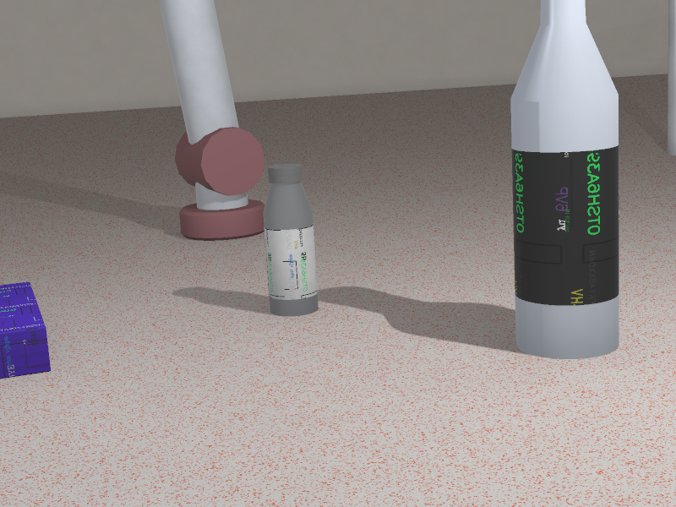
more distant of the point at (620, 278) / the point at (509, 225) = The point at (509, 225).
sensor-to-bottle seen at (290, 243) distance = 36.0 inches.
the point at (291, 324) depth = 35.6 inches.
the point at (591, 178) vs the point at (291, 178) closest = The point at (591, 178).
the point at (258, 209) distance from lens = 51.9 inches.
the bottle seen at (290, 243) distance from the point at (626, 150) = 47.4 inches.
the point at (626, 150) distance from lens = 77.1 inches.
